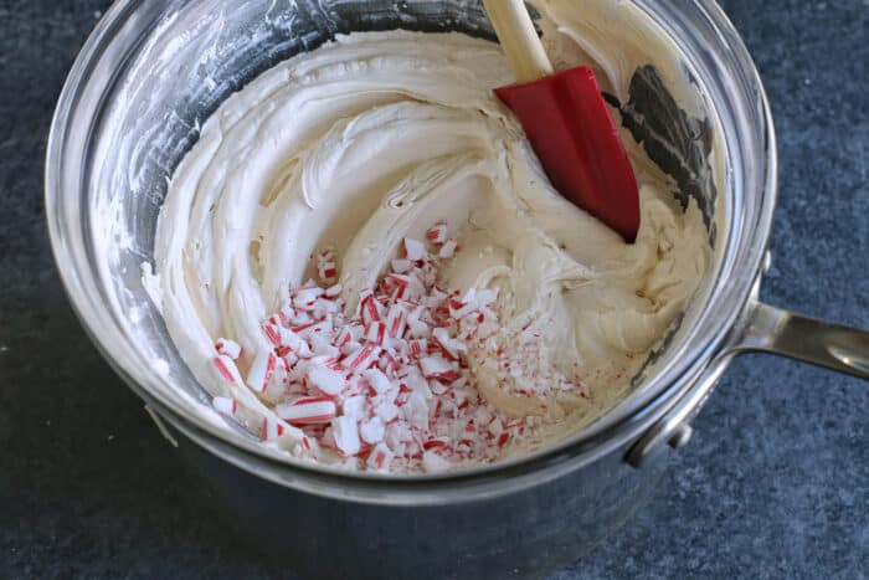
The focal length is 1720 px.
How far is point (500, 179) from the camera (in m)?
0.545
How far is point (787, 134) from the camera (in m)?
0.616
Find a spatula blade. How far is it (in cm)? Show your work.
Position in the image: (579, 144)
Edges: (538, 81), (636, 236)
Size in the image = sqrt((636 - 538)**2 + (236 - 81)**2) = 183 px
Real size ~ 5.7 cm
Distance = focal length * real size / size in the image = 1720 * 5.7 / 183 = 53.6 cm
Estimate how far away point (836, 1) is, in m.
0.635
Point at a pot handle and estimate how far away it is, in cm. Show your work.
Position in the image: (766, 340)
Edges: (625, 457), (868, 330)
Size in the image = sqrt((868 - 625)**2 + (457 - 330)**2) = 274 px
Real size ~ 7.5 cm
Distance = focal length * real size / size in the image = 1720 * 7.5 / 274 = 47.1 cm
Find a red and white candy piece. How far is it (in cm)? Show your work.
Position in the image: (308, 410)
Edges: (277, 412), (335, 409)
Size in the image = sqrt((335 - 277)**2 + (412 - 409)**2) = 58 px
Real size ~ 1.7 cm
Distance = focal length * real size / size in the image = 1720 * 1.7 / 58 = 50.4 cm
